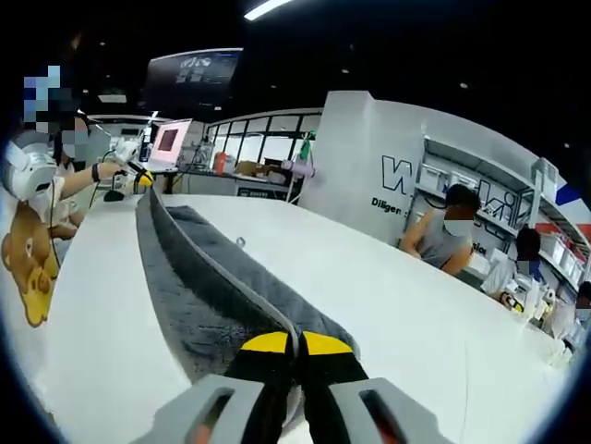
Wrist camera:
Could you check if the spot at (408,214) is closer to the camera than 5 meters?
yes

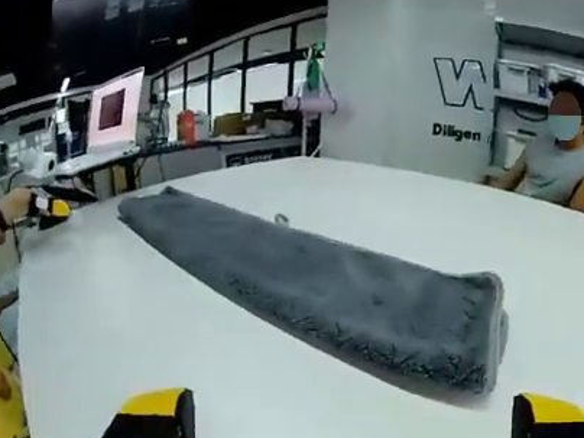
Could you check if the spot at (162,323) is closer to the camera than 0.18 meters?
no

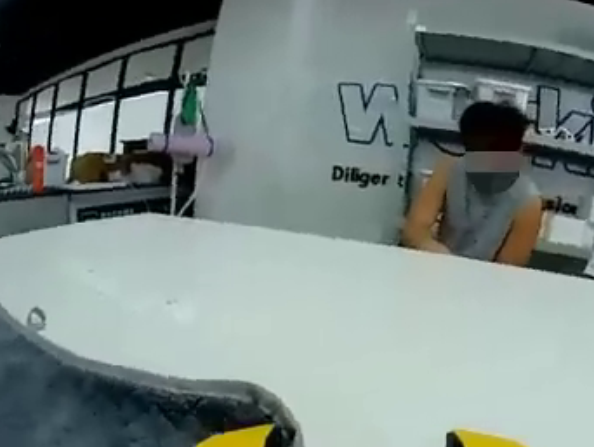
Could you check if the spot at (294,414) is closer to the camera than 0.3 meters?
yes

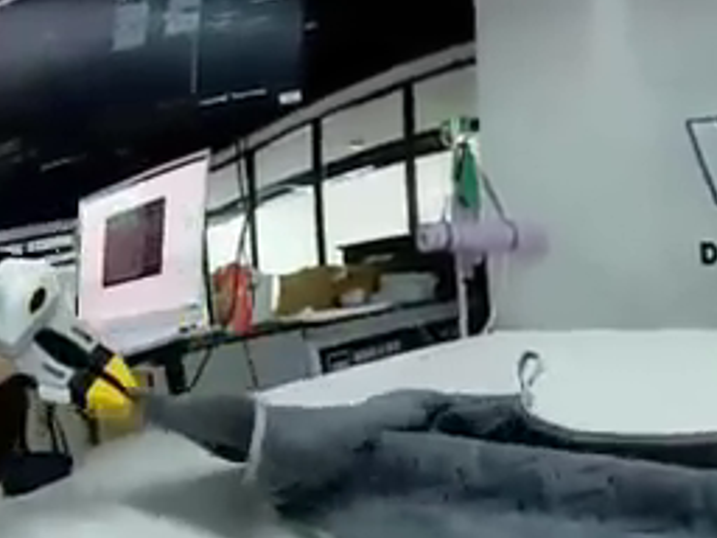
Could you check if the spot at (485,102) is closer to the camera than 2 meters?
no

